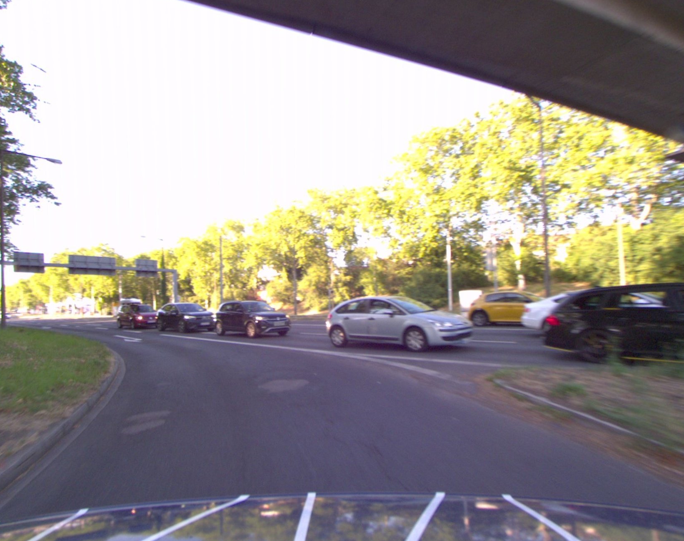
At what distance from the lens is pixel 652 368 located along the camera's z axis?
653cm

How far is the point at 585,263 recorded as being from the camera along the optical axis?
3999cm

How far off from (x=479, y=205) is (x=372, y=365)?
41.3 m

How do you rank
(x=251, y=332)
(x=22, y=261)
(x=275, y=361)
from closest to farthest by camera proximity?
(x=275, y=361)
(x=251, y=332)
(x=22, y=261)

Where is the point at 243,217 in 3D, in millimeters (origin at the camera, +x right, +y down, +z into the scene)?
(-20422, -10613, 77008)

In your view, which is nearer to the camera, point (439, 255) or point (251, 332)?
point (251, 332)

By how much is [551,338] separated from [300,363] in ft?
17.6

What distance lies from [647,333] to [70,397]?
9.40 m

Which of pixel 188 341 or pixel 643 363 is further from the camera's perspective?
pixel 188 341

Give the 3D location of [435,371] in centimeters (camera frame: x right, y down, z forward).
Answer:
(181, 201, 756)

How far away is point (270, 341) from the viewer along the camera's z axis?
47.8ft

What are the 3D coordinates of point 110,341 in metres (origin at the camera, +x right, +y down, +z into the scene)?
(-10.52, 3.20, 16.20)

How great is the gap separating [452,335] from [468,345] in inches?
24.4

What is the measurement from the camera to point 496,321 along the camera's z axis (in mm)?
15941

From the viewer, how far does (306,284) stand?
59.8 meters

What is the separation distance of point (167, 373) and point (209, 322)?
11.0m

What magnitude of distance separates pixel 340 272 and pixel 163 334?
163 ft

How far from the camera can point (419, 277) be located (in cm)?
5012

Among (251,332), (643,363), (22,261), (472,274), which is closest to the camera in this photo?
(643,363)

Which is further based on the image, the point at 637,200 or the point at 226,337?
the point at 637,200

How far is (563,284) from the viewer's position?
43.3m

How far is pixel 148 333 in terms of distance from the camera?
19641 millimetres

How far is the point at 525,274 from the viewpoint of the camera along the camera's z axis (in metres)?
44.9
